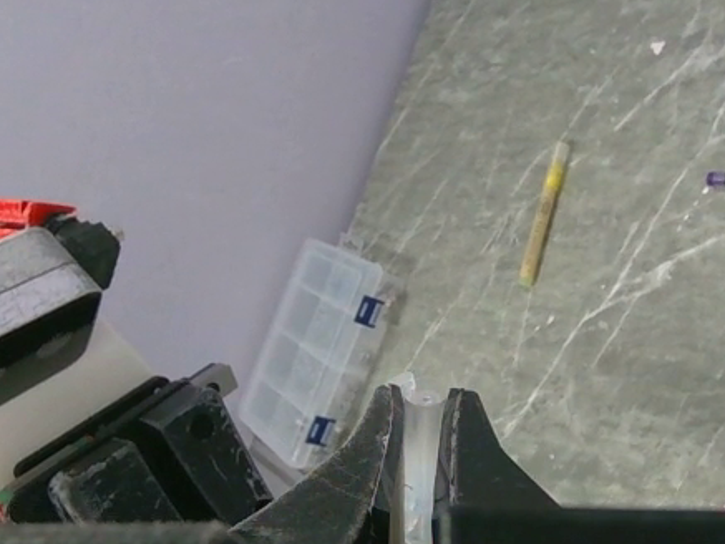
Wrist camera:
How much distance separates the camera from the spot at pixel column 116, row 166?
Answer: It's roughly 678 millimeters from the lens.
What's the distance from my viewpoint to the spot at pixel column 175, row 78?
Answer: I'd say 696 millimeters.
Out of the spot at pixel column 632, row 4 and the spot at pixel column 415, row 72, which one is the farther away?
Answer: The spot at pixel column 415, row 72 is the more distant one.
Distance between the spot at pixel column 188, row 335 and the spot at pixel column 415, row 72 please
Answer: 361 millimeters
